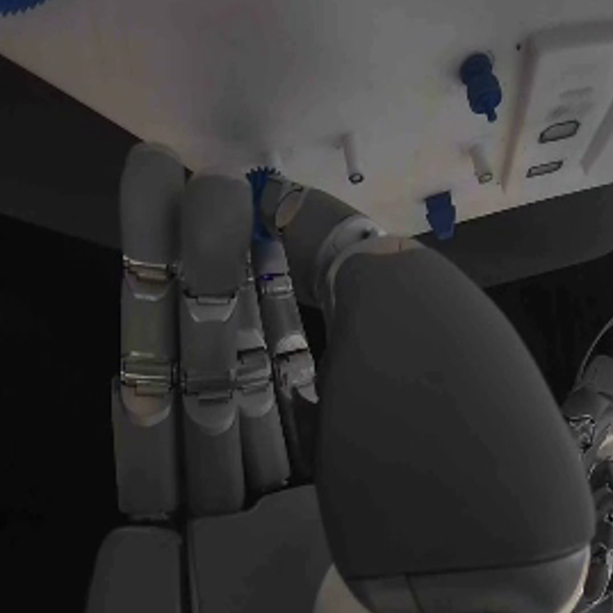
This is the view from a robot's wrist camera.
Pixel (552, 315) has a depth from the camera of 96.6 centimetres.
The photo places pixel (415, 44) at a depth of 8.9 centimetres.
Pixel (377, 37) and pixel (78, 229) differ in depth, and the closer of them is pixel (377, 37).
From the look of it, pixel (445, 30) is 8.3 centimetres from the camera.
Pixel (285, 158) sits 14.6 centimetres from the camera.
